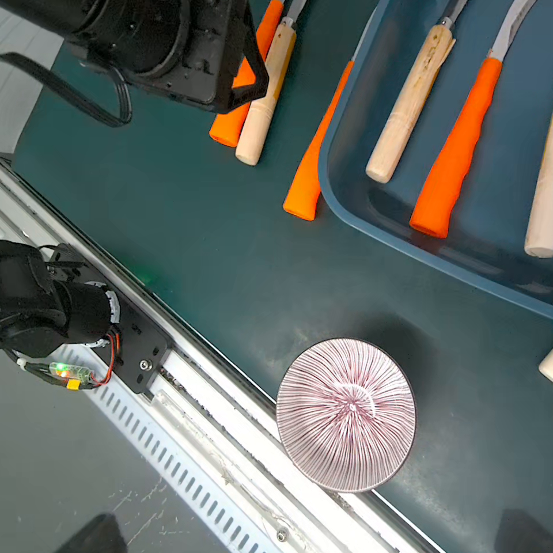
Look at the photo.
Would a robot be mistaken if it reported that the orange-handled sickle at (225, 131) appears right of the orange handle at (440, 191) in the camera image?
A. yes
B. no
A
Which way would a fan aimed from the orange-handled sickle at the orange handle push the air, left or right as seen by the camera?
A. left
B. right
B
